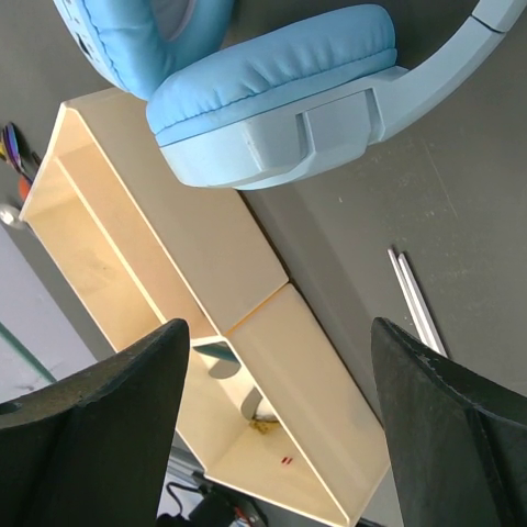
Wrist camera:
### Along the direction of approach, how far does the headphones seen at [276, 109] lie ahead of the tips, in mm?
49

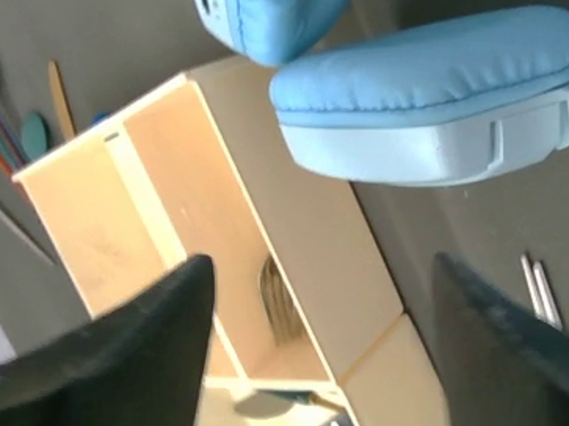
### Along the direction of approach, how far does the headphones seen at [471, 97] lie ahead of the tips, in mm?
57

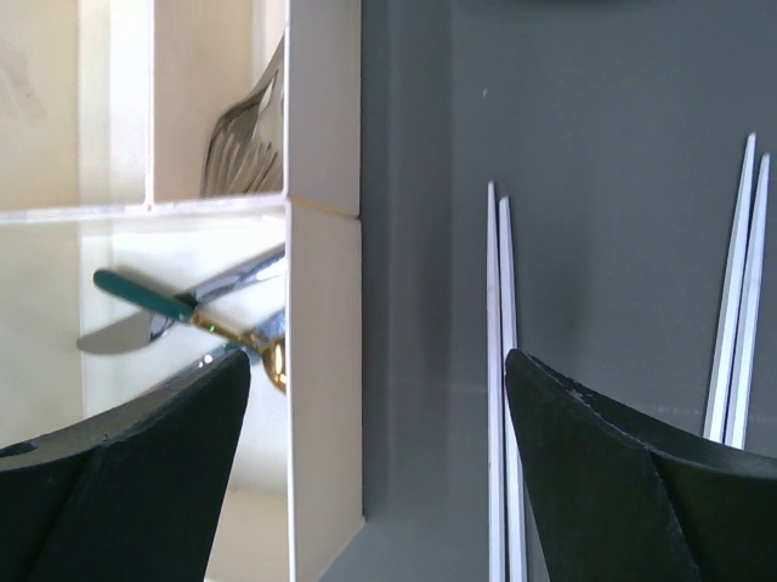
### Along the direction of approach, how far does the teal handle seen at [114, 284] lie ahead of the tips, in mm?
116

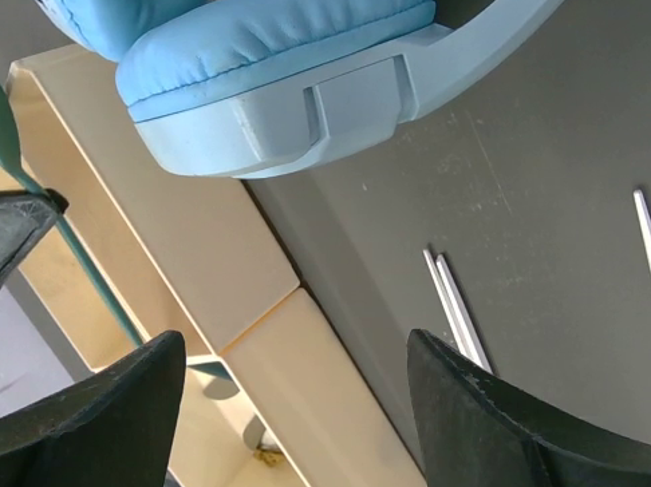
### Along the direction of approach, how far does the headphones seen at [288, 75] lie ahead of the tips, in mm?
41

